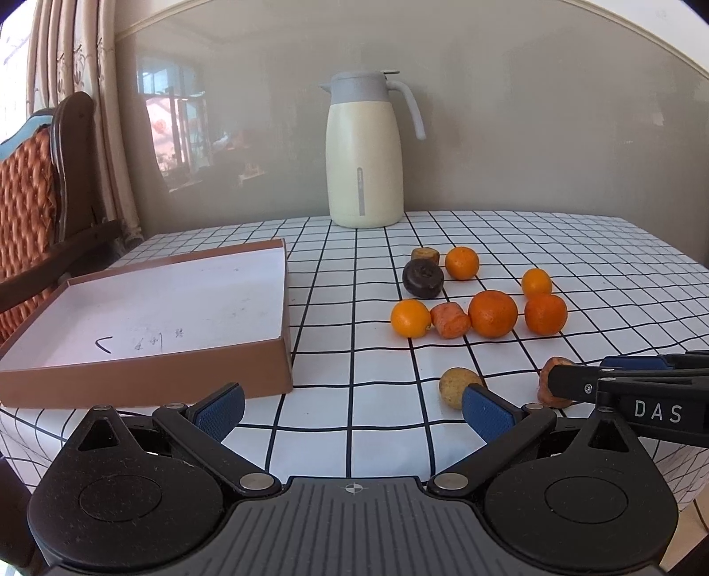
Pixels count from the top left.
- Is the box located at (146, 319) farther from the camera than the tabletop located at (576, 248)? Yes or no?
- No
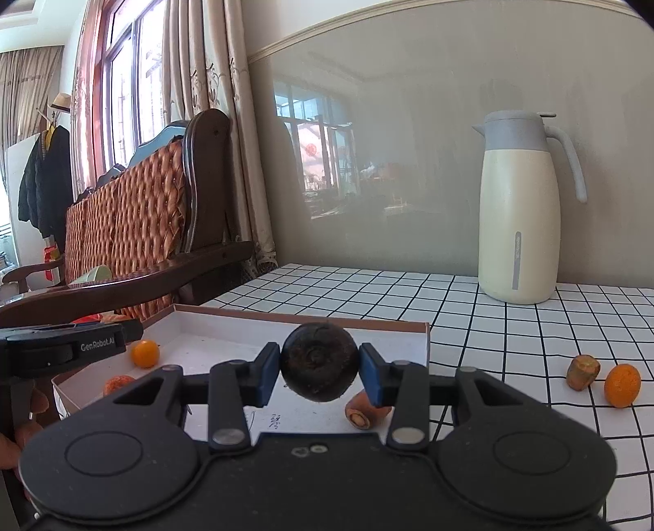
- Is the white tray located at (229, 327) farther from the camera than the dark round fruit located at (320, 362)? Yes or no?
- Yes
